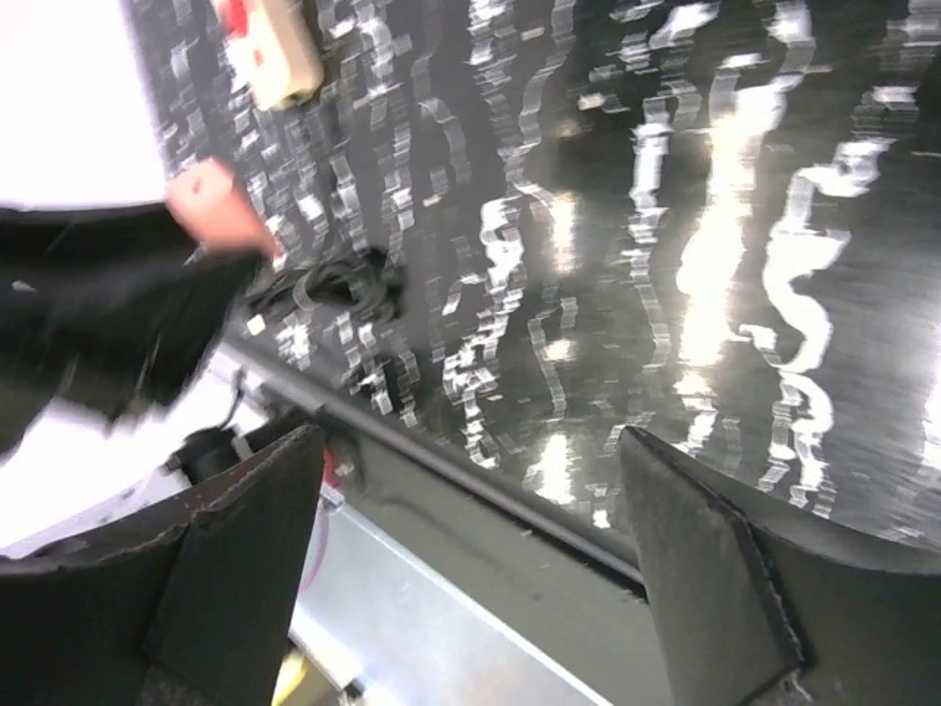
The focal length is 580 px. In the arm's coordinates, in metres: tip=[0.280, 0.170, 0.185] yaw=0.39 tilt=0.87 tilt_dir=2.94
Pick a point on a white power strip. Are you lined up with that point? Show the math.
White power strip: at (266, 30)
Spot straight below the gripper: (739, 285)
Gap right in the image: about -0.336 m
Gap up in the image: about 0.123 m
Image right, in the arm's axes = (cos(yaw), sin(yaw)) = (cos(0.39), sin(0.39)) = (0.925, 0.380)
Image up, in the arm's axes = (-sin(yaw), cos(yaw)) = (-0.380, 0.925)
Move = gap right * image right + gap up * image up = -0.336 * (0.925, 0.380) + 0.123 * (-0.380, 0.925) = (-0.358, -0.014) m
Goal = tip + move = (0.280, 0.170) + (-0.358, -0.014) = (-0.078, 0.156) m
Distance to move = sqrt((-0.358)^2 + (-0.014)^2) = 0.358 m
Lined up (within 0.02 m)? 0.358 >= 0.02, so no
